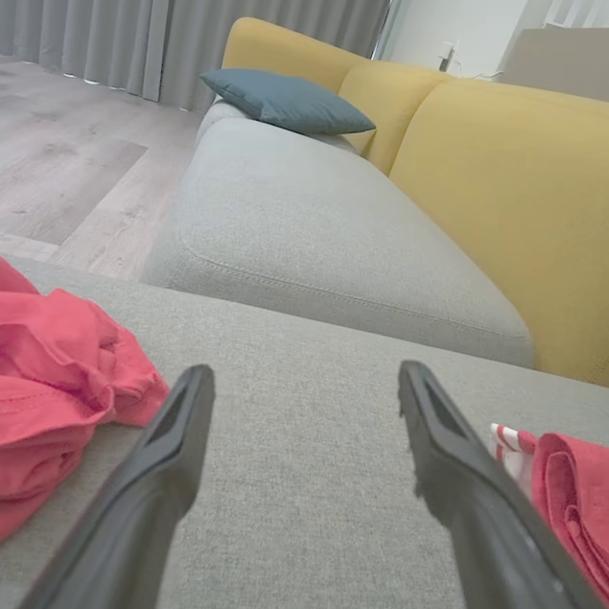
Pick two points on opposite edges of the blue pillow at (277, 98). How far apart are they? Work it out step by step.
True span ≈ 64.5 cm
Edge pixels: (202, 75), (374, 128)
Apparent span = √((374 − 202)² + (128 − 75)²) = 180 px
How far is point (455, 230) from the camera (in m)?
1.067
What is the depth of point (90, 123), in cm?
220.2
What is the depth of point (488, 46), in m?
1.735
